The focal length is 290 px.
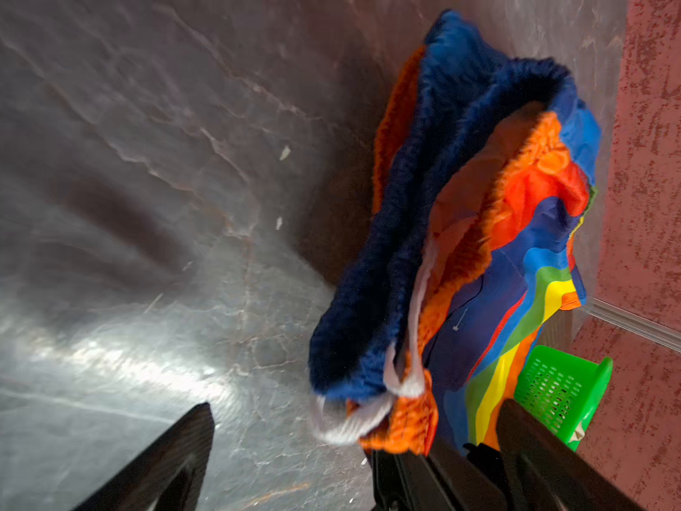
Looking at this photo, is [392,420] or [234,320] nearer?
[392,420]

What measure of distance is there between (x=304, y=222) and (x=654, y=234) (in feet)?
2.203

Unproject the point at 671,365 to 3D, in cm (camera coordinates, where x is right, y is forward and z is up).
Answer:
(78.5, 64.4, -24.4)

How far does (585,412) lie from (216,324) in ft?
1.696

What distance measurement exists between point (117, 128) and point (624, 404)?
101.2 centimetres

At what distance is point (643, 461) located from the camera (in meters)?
0.602

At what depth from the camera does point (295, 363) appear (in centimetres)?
17.0

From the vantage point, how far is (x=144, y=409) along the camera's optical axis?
0.419ft

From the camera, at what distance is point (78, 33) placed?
8.2 cm

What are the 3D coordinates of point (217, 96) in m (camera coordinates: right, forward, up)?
(-0.044, 0.105, 0.053)

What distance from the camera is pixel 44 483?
4.52 inches

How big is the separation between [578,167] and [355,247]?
11.2cm

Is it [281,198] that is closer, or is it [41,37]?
[41,37]

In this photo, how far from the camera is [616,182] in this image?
0.459 meters

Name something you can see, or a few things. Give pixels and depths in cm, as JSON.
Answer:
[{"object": "green basket", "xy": [563, 388], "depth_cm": 42.7}, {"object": "white drawstring", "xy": [355, 425], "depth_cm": 10.5}]

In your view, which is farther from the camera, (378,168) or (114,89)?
(378,168)

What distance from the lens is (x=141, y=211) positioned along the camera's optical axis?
0.340ft

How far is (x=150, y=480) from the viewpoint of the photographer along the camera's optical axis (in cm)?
7.0
